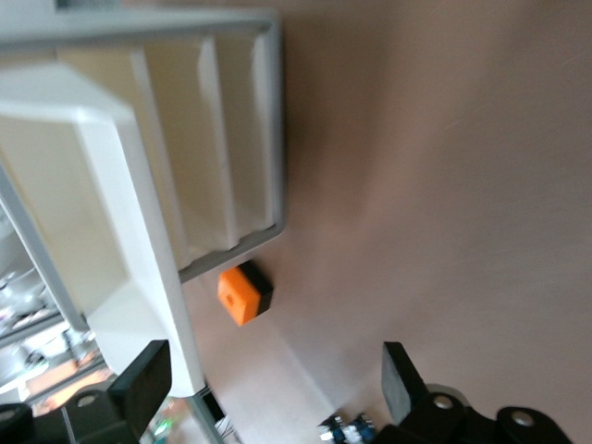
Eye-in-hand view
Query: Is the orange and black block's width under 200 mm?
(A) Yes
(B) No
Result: A
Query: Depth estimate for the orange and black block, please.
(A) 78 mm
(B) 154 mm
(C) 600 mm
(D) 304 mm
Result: C
